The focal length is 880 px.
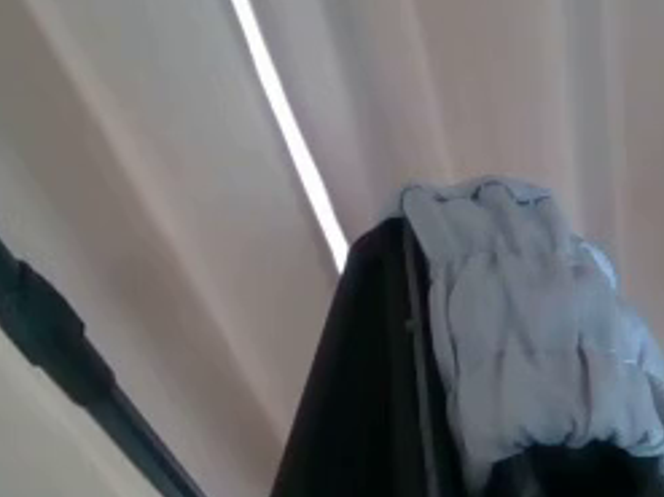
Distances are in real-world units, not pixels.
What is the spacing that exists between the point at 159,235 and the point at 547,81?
0.318m

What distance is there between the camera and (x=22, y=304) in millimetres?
395

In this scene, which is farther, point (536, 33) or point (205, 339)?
point (205, 339)

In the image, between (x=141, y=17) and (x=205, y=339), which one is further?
(x=205, y=339)

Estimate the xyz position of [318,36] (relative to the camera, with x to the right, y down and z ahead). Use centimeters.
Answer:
(-0.8, -12.9, 53.7)

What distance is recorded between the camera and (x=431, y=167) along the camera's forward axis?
2.304 ft

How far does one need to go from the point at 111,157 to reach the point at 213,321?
208mm

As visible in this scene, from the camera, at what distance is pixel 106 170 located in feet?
2.075

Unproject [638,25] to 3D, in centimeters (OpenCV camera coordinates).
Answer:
(23.2, -17.0, 65.9)

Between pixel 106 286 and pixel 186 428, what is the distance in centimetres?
20.8

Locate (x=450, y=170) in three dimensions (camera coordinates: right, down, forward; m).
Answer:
(0.096, -0.064, 0.712)

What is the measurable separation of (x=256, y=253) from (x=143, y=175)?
106mm

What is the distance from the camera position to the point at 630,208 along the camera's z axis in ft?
2.644

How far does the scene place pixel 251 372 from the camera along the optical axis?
33.51 inches

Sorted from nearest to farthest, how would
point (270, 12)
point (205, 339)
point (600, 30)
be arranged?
1. point (270, 12)
2. point (600, 30)
3. point (205, 339)

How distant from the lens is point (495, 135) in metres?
0.682

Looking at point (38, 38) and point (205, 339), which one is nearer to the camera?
point (38, 38)

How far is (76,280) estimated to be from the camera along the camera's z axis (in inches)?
25.72

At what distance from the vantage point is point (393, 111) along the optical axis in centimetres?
63.7

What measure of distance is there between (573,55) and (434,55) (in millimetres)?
100

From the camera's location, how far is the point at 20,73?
55.4 centimetres

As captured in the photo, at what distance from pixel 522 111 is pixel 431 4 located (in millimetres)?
117

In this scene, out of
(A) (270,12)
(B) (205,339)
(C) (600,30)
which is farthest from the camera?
(B) (205,339)
